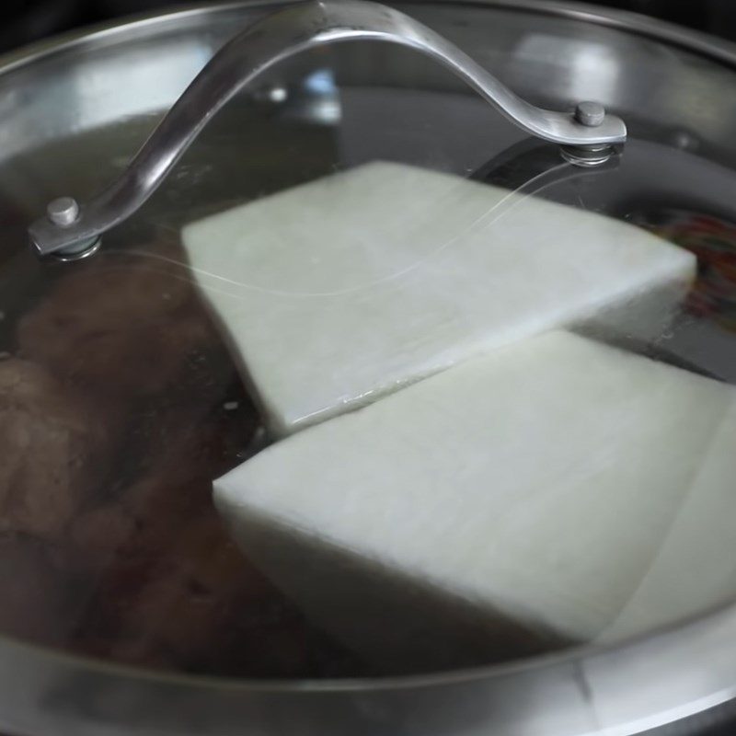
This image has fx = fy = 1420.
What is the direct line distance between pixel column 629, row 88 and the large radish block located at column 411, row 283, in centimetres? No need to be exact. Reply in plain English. Best guess: 10 cm.
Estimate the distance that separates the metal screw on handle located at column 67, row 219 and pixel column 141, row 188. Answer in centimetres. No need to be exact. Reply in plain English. About 2 cm.
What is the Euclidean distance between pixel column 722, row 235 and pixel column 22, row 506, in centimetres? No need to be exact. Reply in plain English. Close to 16 cm.
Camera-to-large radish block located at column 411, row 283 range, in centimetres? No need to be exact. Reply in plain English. Maybe 30 cm.
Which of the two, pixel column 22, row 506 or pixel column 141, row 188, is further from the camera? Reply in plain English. Pixel column 141, row 188, it's more distant.
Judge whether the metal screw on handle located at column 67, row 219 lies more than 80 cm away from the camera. no
